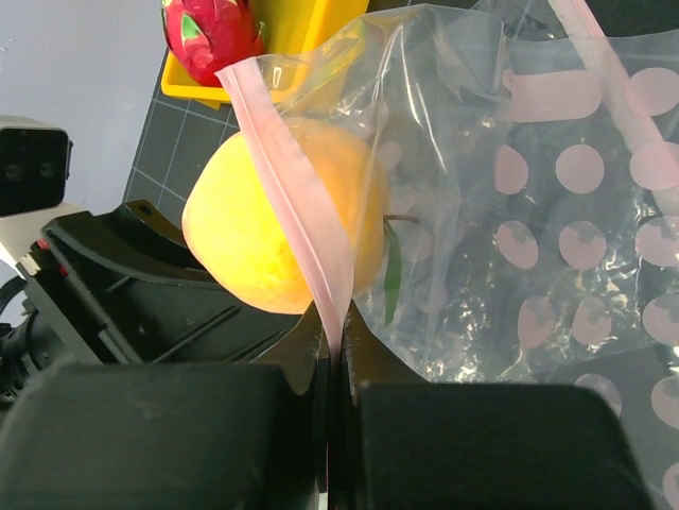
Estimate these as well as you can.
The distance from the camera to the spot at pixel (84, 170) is 63.4 cm.
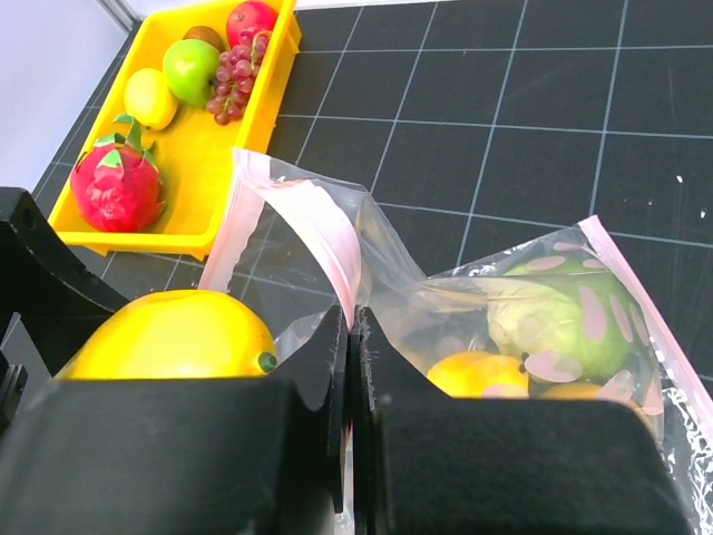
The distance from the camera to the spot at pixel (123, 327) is 14.8 cm.
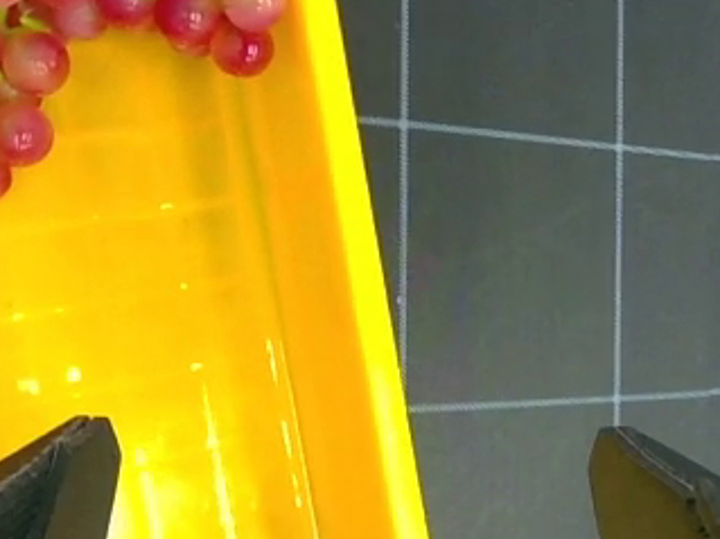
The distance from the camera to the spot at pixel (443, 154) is 34.7 cm.
